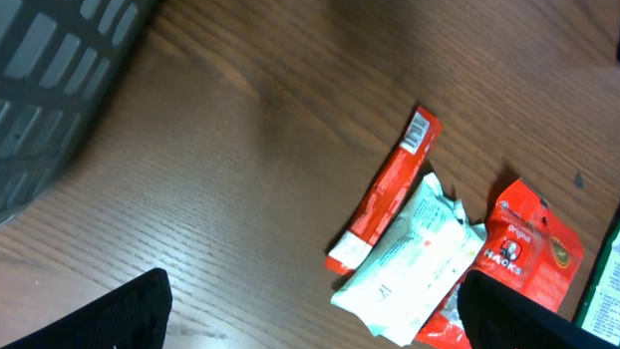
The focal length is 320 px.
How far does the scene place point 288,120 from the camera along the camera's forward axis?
26.0cm

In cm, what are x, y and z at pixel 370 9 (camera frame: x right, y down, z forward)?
(5.0, -13.7, 26.7)

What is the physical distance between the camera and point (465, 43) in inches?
11.20

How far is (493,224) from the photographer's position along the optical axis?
0.913ft

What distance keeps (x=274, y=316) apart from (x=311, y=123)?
0.530ft

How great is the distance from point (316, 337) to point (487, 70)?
0.920 feet

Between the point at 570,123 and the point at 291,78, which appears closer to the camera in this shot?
the point at 291,78

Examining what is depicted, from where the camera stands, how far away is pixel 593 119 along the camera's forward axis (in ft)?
1.03

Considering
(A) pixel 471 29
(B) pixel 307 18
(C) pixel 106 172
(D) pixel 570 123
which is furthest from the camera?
(D) pixel 570 123

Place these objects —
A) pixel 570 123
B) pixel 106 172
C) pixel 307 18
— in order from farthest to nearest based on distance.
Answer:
pixel 570 123 → pixel 307 18 → pixel 106 172

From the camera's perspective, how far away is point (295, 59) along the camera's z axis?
25.8cm

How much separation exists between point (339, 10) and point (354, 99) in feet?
0.24

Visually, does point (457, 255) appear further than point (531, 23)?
No

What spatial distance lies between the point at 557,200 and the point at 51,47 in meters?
0.40

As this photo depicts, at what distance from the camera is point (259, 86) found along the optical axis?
25.4 centimetres

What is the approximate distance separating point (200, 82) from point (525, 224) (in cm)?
29.4

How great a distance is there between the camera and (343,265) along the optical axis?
10.53 inches

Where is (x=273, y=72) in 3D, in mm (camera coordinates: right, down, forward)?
(-29, -81, 256)

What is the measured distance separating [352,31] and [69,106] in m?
0.20

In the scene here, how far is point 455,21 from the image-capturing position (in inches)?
11.09

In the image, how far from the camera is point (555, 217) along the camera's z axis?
296 millimetres

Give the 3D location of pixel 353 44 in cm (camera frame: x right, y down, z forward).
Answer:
(3.6, -10.7, 26.6)

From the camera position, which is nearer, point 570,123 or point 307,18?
point 307,18
